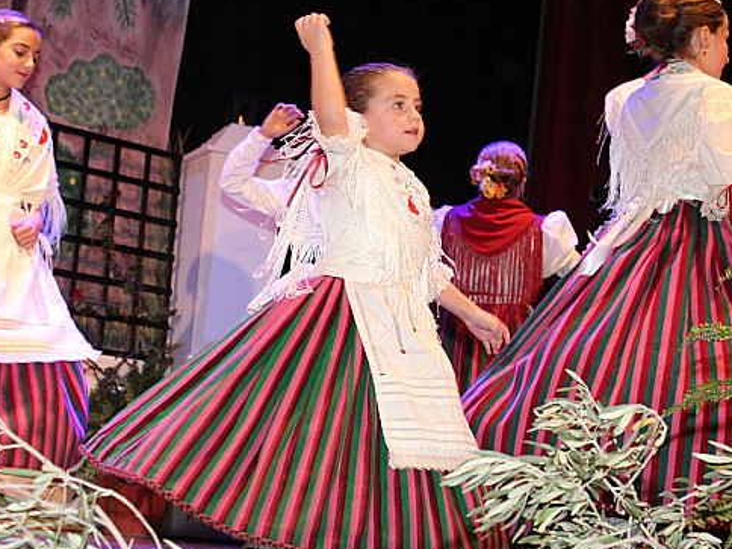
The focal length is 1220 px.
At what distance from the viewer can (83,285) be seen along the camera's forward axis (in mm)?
6132

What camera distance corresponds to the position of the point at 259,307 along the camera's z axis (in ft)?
9.41

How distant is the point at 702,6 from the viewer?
10.5 feet

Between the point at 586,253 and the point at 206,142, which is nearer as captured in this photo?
the point at 586,253

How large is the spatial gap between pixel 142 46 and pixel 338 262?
3887 mm

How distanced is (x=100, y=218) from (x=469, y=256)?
2515mm

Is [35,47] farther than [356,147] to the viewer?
Yes

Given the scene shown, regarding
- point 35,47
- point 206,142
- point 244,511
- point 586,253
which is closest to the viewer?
point 244,511

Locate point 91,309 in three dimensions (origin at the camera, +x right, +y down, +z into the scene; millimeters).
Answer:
(-1333, 169, 5943)

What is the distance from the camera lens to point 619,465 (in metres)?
1.39

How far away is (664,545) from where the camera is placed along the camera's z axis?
1.47 meters

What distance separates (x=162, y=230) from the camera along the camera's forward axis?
633 cm

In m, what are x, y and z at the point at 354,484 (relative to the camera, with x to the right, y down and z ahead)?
(-0.02, 0.43, 2.50)

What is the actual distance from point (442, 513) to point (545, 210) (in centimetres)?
451

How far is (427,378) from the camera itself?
2.69m

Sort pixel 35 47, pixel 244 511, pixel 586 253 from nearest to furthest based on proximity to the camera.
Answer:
1. pixel 244 511
2. pixel 586 253
3. pixel 35 47

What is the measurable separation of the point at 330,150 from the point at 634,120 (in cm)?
94

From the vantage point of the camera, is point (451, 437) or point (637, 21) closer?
point (451, 437)

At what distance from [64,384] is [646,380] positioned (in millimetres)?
1828

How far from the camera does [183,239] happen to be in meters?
6.13

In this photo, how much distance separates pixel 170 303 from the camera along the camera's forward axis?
608cm

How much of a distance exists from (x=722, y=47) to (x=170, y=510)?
2757mm

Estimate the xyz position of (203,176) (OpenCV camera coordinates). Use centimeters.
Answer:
(-81, -49, 607)
